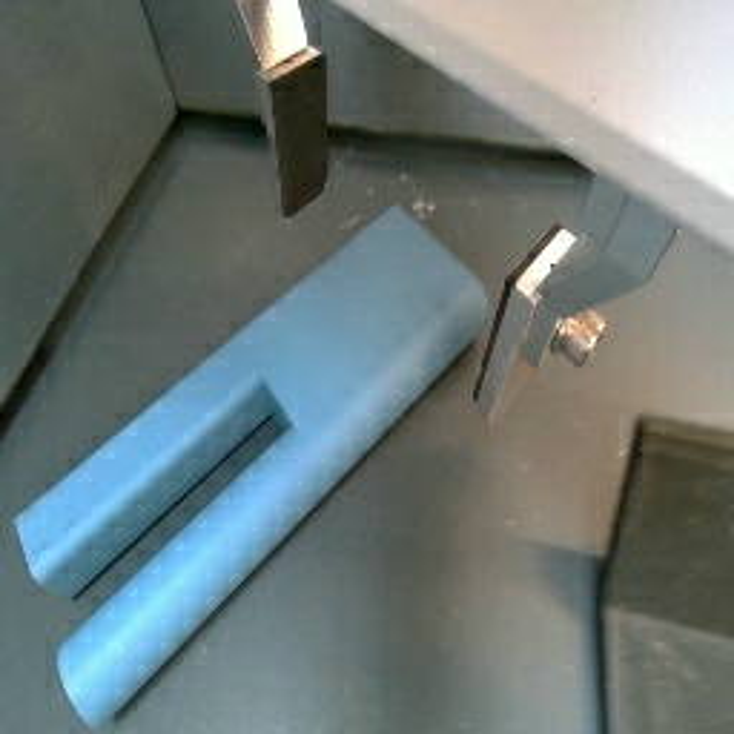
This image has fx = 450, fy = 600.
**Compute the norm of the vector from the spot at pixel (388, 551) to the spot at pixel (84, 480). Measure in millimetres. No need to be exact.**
Approx. 93 millimeters

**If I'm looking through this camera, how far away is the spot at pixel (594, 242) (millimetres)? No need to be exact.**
Approx. 94 millimeters

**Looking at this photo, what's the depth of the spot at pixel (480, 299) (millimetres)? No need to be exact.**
Approx. 158 millimeters

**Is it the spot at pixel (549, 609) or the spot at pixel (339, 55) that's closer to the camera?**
The spot at pixel (549, 609)

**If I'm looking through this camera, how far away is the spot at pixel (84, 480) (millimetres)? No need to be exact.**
Approx. 133 millimeters

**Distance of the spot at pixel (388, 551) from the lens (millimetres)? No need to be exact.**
Approx. 139 millimeters

